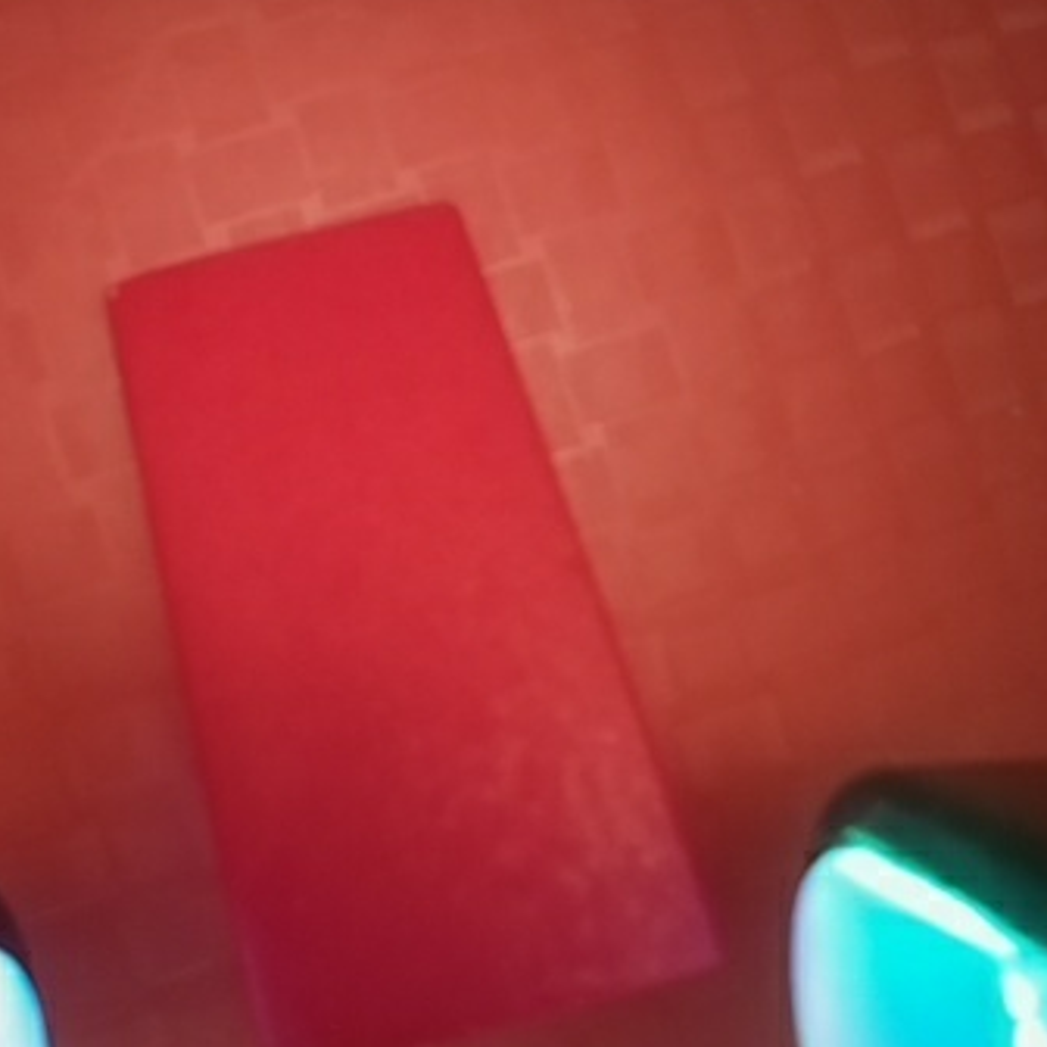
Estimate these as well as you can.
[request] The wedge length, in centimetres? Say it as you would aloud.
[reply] six centimetres
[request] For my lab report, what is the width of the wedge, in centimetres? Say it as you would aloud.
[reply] three centimetres
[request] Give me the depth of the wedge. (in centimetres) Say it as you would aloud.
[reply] seven centimetres
